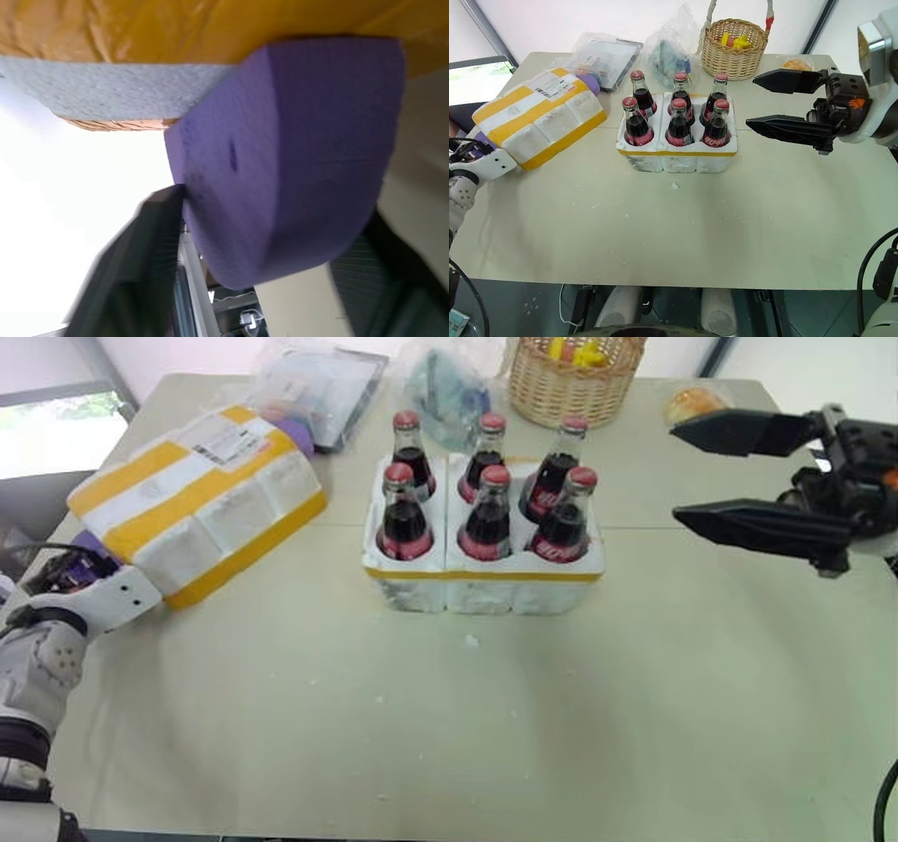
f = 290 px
(1) Now find how far pixel (246,196) is from pixel (236,218). Measure in cm.
Solution: 0.9
(2) Pixel (221,253) to pixel (419,42), how far? Measure in cm.
Solution: 7.2
(3) How far does the camera sit from pixel (246,196)? Measure in cm.
Solution: 6.4
